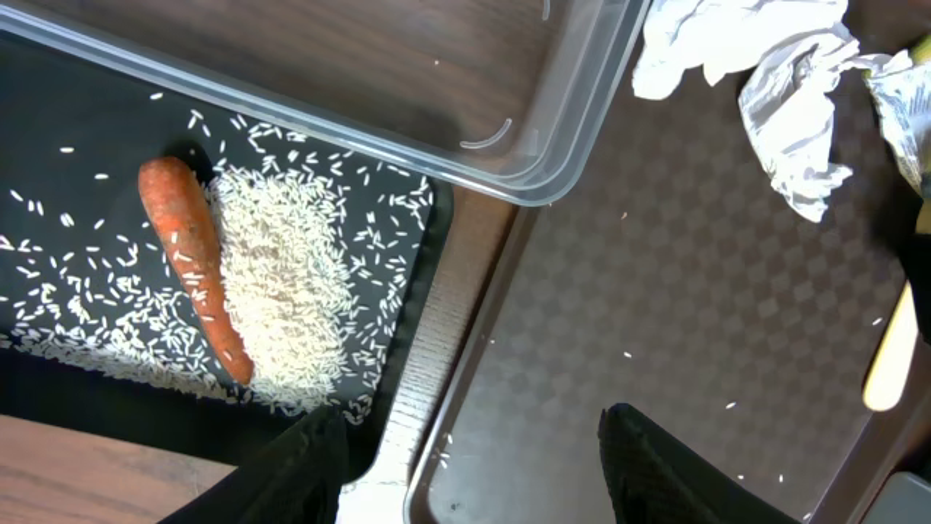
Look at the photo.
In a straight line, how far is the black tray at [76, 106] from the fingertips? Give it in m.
0.27
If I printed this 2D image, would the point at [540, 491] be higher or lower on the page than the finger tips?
lower
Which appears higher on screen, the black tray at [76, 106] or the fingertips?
the black tray at [76, 106]
